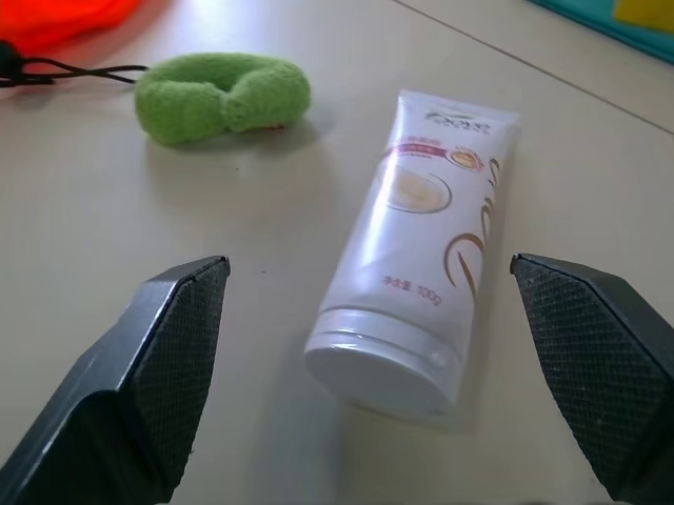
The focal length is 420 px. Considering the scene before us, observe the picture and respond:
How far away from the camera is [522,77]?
25.6cm

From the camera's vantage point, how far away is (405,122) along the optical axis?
17.7 centimetres

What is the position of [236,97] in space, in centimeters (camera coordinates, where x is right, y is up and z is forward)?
(-4.1, 6.7, 17.9)

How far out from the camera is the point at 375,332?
0.352 ft

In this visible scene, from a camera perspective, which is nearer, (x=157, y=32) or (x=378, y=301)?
(x=378, y=301)

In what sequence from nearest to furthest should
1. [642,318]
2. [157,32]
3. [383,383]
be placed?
[642,318]
[383,383]
[157,32]

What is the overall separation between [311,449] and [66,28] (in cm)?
27.0

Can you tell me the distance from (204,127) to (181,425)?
14.5cm

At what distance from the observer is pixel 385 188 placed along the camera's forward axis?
0.151 meters

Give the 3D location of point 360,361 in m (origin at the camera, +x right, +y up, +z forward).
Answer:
(0.007, -0.028, 0.106)

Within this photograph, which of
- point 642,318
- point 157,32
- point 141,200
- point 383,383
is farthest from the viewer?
point 157,32

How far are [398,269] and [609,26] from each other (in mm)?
289

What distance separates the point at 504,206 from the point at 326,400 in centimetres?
11.7

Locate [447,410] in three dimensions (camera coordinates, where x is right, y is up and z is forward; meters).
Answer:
(0.031, -0.043, 0.110)

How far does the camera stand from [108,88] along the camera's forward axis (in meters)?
0.224

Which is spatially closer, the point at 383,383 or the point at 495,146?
the point at 383,383

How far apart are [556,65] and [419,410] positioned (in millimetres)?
253

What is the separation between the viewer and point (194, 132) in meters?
0.182

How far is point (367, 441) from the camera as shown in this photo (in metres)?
0.117

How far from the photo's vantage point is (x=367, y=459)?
0.372 ft

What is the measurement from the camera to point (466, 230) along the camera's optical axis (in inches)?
5.40

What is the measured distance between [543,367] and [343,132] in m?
0.155

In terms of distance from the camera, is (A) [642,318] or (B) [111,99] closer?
(A) [642,318]
